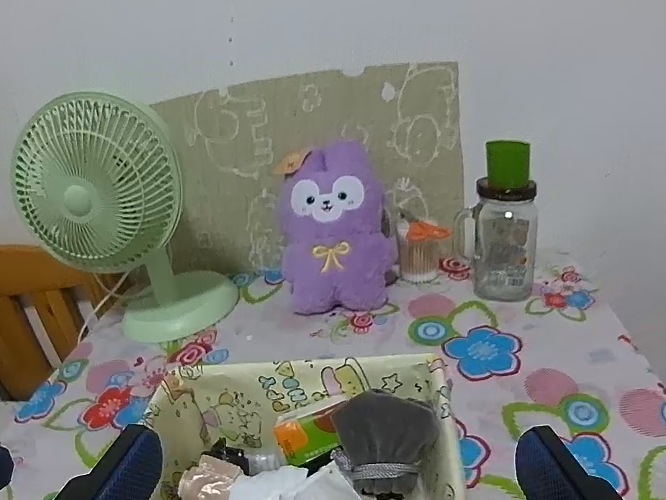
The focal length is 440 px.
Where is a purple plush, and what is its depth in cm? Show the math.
Pixel: (339, 255)
Edge pixels: (283, 231), (381, 223)
Span in pixels = sqrt((381 - 283)^2 + (231 - 223)^2) = 98 px
Physical span ≈ 12.3 cm
Depth = focal length * physical span / span in pixels = 440 * 12.3 / 98 = 55.2 cm
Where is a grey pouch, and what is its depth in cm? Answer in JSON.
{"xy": [383, 430], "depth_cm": 23.0}
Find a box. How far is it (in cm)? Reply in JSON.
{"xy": [199, 404], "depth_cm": 32.4}
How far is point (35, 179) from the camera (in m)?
0.397
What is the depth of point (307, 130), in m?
0.584
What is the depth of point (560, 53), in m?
0.488
